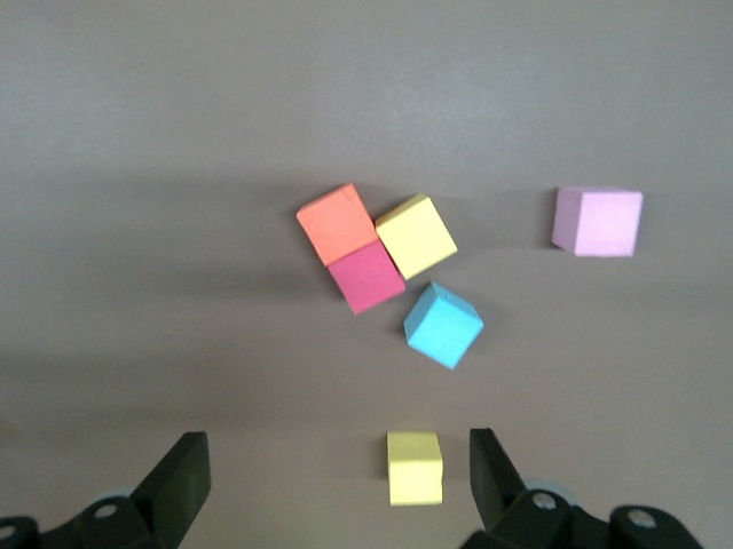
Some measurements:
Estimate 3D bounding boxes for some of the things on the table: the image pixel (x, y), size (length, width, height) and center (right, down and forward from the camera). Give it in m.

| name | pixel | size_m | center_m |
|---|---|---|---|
| light purple cube | [601, 222] | [0.068, 0.067, 0.057] | [0.239, -0.059, 0.466] |
| blue cube | [442, 325] | [0.069, 0.067, 0.059] | [0.083, 0.050, 0.496] |
| yellow cube | [415, 459] | [0.067, 0.064, 0.054] | [0.059, 0.240, 0.552] |

